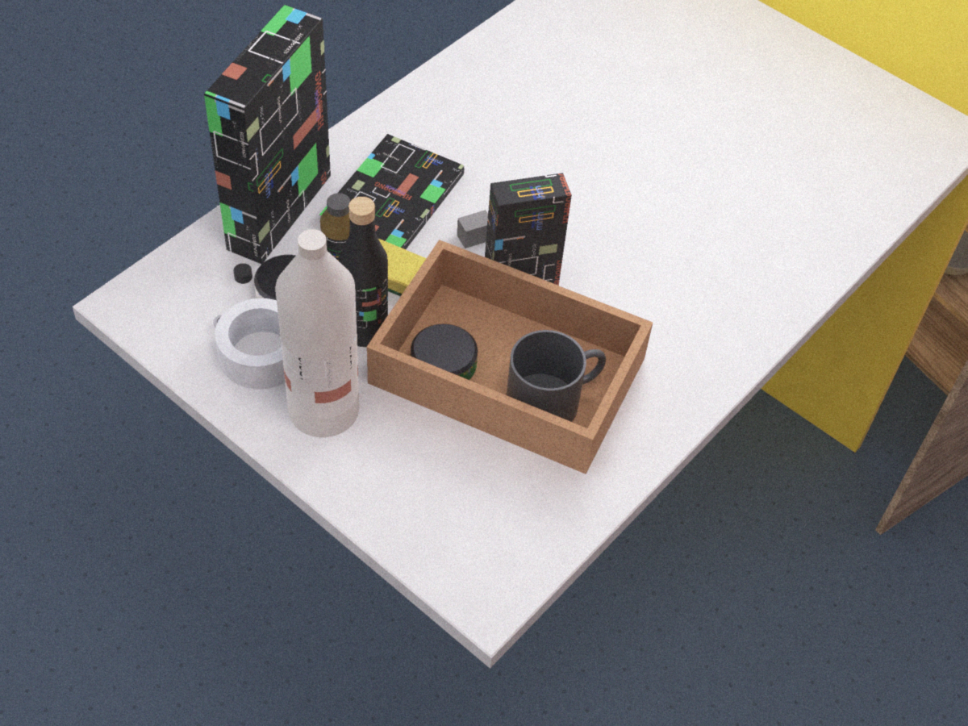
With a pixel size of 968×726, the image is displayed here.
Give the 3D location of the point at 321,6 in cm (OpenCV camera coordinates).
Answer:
(-41.4, -91.0, 352.9)

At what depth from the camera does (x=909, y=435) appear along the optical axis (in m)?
2.808

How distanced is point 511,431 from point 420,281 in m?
0.230

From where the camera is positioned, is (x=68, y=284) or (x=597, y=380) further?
(x=68, y=284)

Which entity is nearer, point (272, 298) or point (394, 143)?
point (272, 298)

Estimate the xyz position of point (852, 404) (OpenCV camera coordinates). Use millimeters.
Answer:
(717, 81, 2695)

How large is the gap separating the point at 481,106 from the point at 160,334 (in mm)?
613

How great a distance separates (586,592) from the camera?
2554 mm

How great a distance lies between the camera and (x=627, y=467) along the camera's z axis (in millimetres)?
1695

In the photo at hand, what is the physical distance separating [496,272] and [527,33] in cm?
56.7

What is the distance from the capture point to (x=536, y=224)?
1755mm

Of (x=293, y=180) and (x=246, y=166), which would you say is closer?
(x=246, y=166)

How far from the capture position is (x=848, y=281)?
6.228ft

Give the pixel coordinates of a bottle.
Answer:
(319, 339)

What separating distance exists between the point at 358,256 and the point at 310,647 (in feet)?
3.381

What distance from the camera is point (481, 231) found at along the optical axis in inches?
74.22

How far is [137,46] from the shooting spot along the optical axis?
3400 millimetres

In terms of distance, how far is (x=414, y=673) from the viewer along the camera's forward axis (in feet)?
8.004
